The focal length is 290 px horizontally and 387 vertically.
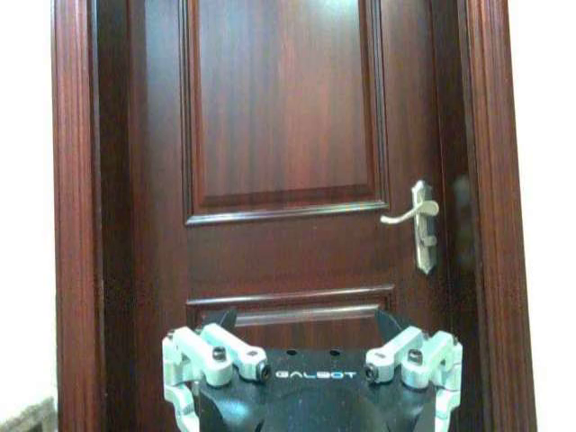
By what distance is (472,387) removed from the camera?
1.775 ft

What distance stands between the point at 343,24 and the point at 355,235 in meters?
0.35

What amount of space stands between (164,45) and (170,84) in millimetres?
68

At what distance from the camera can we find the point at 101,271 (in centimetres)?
53.0

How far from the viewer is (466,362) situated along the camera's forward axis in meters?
0.55

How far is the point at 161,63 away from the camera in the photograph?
2.092ft

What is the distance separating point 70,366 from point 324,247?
19.73 inches

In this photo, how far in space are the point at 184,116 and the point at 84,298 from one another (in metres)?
0.33

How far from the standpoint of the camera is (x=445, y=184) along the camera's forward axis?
603mm

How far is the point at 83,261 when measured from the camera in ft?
1.71

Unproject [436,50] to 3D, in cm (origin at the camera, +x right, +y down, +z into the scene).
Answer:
(30.0, -27.0, 61.8)

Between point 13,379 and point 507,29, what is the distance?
0.98 metres

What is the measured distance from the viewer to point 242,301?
0.62 metres

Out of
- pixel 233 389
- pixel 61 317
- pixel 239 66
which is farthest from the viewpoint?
pixel 239 66

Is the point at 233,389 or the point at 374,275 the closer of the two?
the point at 233,389

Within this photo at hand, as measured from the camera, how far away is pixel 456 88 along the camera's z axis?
0.56m

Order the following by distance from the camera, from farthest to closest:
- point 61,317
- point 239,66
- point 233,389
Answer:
point 239,66 → point 61,317 → point 233,389

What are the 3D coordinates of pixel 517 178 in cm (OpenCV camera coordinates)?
(38.3, -5.3, 49.9)

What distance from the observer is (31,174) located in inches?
21.23

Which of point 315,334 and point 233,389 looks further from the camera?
point 315,334

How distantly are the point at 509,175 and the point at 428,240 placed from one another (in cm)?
16.3

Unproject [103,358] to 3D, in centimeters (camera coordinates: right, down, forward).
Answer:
(-34.9, 19.0, 52.5)

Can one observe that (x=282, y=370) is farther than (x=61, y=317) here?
No
